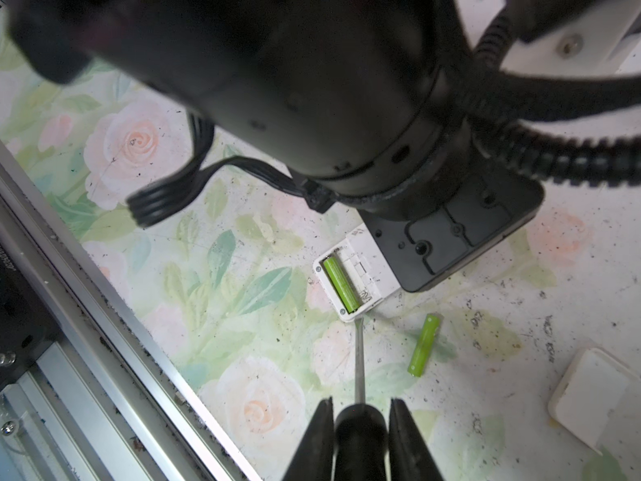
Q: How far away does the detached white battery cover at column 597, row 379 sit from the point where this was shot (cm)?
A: 19.3 centimeters
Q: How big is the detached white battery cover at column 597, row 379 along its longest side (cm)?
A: 5.7 centimeters
